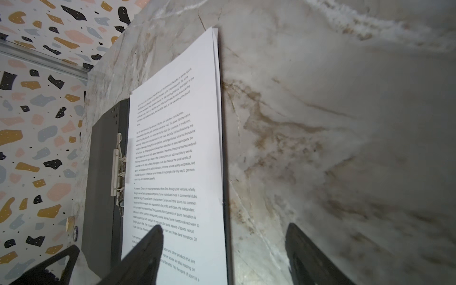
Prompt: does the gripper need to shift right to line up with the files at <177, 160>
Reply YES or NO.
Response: NO

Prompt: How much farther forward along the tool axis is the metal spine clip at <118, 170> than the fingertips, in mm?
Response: 161 millimeters

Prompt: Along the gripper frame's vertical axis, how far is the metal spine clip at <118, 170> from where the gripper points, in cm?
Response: down: 7.5 centimeters

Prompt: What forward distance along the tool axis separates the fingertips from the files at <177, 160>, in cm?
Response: 9.8 centimeters

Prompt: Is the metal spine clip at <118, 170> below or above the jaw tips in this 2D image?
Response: above

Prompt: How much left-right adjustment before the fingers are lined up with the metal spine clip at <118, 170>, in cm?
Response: left: 17.8 centimeters

